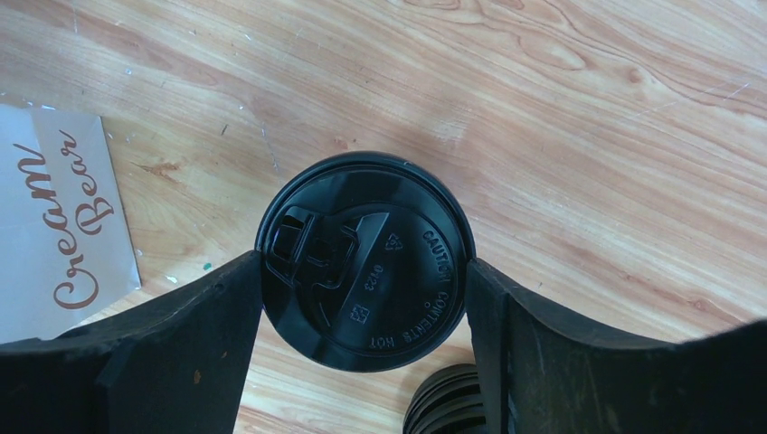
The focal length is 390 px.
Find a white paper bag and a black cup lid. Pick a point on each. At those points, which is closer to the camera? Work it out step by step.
White paper bag: pixel (68, 259), depth ≈ 19.4 cm
Black cup lid: pixel (365, 240), depth ≈ 14.2 cm
Depths: 14.2 < 19.4
Closer to the camera: black cup lid
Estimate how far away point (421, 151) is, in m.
0.24
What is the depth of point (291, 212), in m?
0.14
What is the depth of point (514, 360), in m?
0.09
